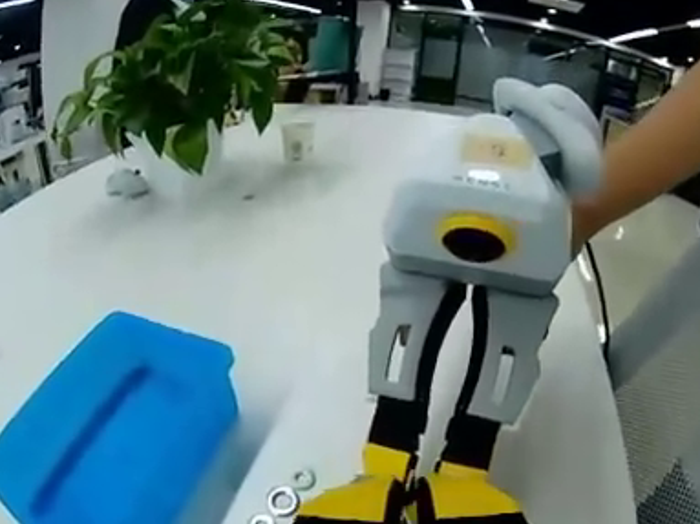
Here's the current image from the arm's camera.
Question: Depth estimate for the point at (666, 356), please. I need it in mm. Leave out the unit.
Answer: 227

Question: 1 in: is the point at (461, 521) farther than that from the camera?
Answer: Yes

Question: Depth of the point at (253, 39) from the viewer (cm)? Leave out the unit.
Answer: 49.5

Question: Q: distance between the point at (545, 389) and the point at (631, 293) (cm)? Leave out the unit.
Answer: 209.5

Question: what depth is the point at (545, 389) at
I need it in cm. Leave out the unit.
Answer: 25.5

